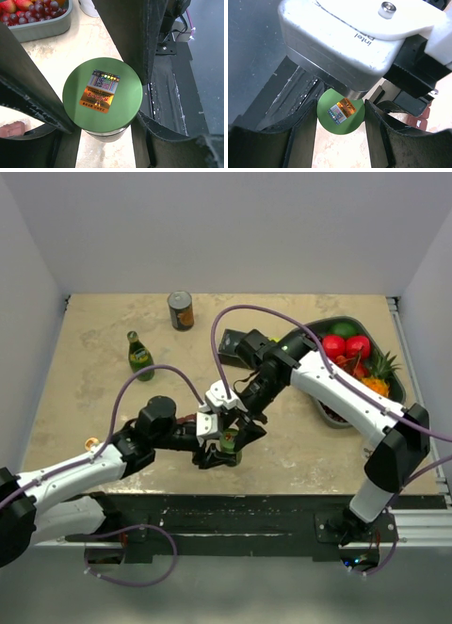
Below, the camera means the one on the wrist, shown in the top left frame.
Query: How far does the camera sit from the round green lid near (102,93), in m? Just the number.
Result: 0.085
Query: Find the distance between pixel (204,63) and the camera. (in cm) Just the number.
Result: 36.2
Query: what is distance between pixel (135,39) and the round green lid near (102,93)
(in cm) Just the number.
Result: 3.8
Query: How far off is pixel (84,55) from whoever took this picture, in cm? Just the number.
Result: 36.1
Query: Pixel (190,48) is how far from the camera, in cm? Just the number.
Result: 38.3
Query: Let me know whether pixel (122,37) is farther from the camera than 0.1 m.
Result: Nope
